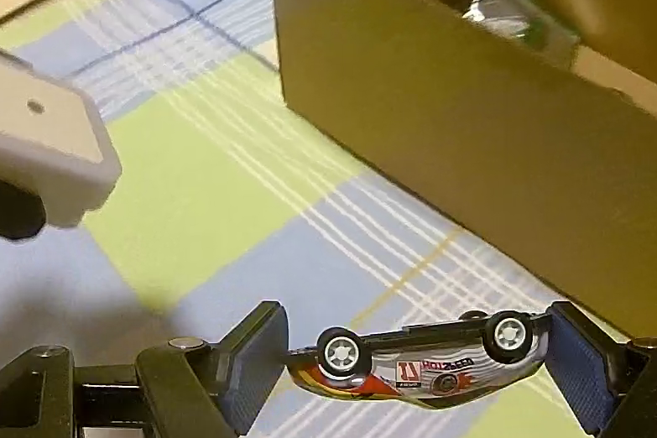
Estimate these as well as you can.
How long is the small toy car at pixel (439, 366) in reality? Measure in cm. Format: JSON
=> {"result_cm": 5.3}
At what distance from the camera does the cardboard box at pixel (625, 211) appear? Measure in cm. Format: JSON
=> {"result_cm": 25.0}
